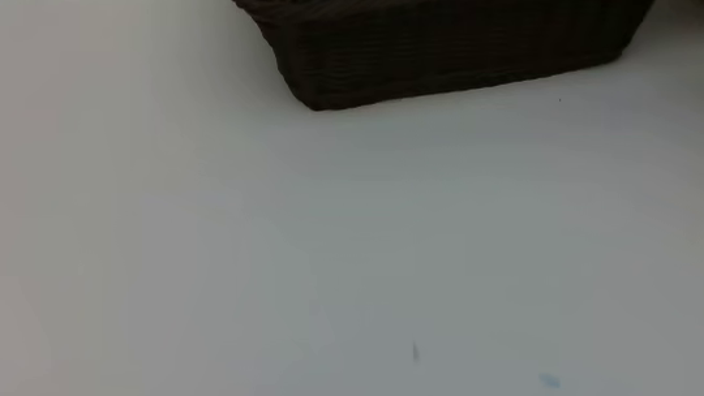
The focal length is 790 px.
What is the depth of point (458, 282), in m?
0.46
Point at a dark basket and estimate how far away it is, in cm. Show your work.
Location: (458, 34)
Endpoints: (258, 26), (638, 26)
Size in pixels = 638 - 258 = 380 px
Real size ~ 25.4 cm
Distance from the camera = focal length * real size / size in pixels = 790 * 25.4 / 380 = 52.8 cm
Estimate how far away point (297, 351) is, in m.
0.43
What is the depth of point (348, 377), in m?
0.42
